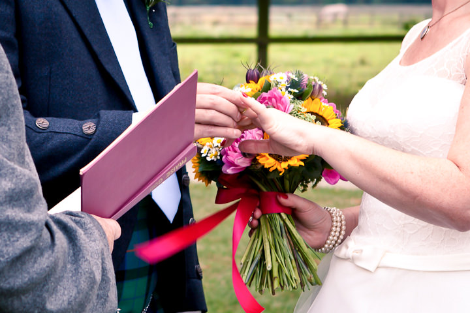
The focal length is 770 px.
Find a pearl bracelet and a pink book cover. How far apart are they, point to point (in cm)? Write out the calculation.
Pearl bracelet: pixel (335, 230), depth: about 140.7 cm
Pink book cover: pixel (142, 155), depth: about 104.7 cm
Offset across the image: about 33.7 cm
Depth offset = 140.7 - 104.7 = 36.0 cm
Distance = sqrt(offset across the image^2 + depth offset^2) = sqrt(33.7^2 + 36.0^2) = 49.3 cm
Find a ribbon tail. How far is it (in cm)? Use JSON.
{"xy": [181, 238], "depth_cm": 123.8}
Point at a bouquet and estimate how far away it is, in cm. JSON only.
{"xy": [274, 175], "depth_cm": 127.4}
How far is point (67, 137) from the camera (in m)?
1.169
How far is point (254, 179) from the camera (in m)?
1.328
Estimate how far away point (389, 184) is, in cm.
113.0
